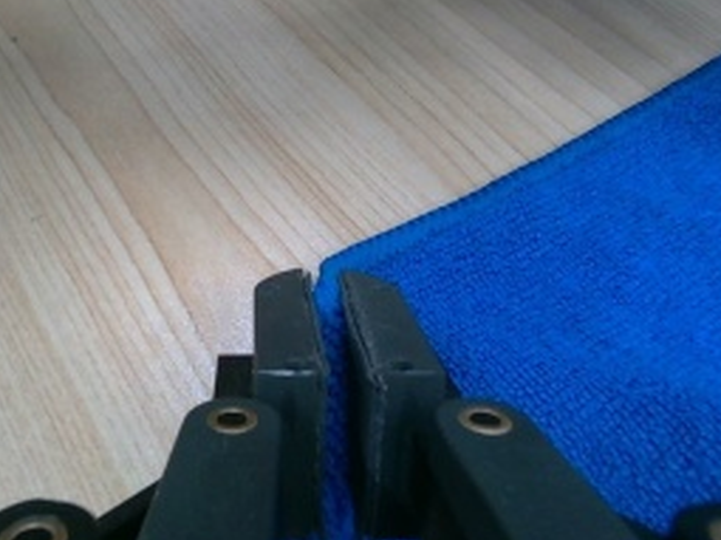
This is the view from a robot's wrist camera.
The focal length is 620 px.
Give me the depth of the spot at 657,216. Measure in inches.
5.6
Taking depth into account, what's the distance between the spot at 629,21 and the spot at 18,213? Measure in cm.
17.6
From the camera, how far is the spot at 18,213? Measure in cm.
13.5
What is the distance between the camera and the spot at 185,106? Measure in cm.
15.7
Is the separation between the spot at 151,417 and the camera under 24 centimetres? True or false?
True.
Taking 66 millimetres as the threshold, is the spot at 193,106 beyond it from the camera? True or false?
True.
